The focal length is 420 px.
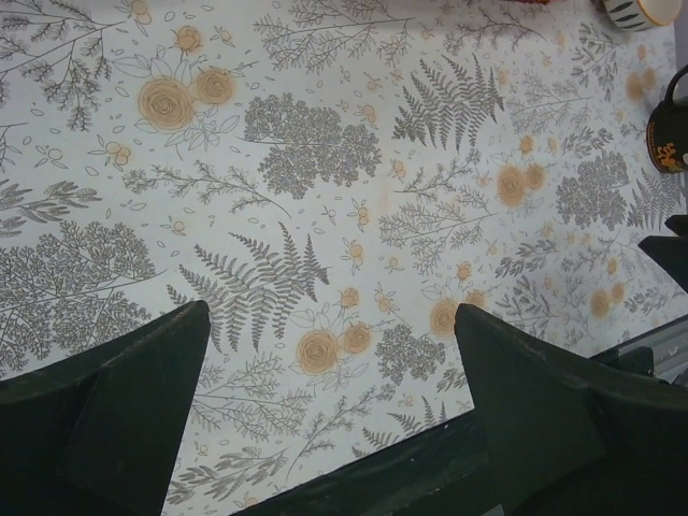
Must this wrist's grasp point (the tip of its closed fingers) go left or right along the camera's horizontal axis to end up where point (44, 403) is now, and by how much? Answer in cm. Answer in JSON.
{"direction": "left", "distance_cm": 4.6}

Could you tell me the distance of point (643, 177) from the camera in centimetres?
58.9

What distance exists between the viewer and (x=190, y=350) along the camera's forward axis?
0.13 meters

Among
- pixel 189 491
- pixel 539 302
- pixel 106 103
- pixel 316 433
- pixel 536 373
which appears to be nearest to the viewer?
pixel 536 373

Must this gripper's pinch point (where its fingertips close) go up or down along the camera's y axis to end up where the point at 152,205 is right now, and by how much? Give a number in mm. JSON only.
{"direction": "up", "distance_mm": 60}

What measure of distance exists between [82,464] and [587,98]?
2.087 feet

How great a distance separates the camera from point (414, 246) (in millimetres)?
421

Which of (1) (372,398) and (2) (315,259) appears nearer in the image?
(2) (315,259)

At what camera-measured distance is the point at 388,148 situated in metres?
0.41

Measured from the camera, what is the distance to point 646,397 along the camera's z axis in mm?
69

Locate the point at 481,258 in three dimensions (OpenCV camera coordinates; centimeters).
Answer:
(15.9, -0.4, 46.0)

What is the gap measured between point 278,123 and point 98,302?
0.657 ft

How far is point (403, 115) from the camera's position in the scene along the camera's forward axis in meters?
0.41

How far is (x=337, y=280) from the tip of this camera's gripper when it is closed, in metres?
0.24

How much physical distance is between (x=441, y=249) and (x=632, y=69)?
415mm

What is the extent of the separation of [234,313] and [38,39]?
0.774 ft

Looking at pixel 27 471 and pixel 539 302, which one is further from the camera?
pixel 539 302

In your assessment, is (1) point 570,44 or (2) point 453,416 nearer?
(2) point 453,416

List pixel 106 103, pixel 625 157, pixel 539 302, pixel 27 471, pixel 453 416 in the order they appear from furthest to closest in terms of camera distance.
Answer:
1. pixel 625 157
2. pixel 539 302
3. pixel 453 416
4. pixel 106 103
5. pixel 27 471

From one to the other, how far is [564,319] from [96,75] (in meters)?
0.55

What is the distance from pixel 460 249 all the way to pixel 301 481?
0.901 feet

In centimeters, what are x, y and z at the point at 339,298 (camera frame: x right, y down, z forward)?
(0.3, 3.3, 38.6)

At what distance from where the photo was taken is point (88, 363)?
90mm

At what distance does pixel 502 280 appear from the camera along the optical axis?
47.5 centimetres

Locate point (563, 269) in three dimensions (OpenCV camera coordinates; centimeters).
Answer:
(28.3, 0.9, 52.0)

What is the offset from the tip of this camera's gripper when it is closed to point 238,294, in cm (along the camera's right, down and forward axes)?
(-7.9, 0.8, 19.7)

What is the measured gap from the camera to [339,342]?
0.39m
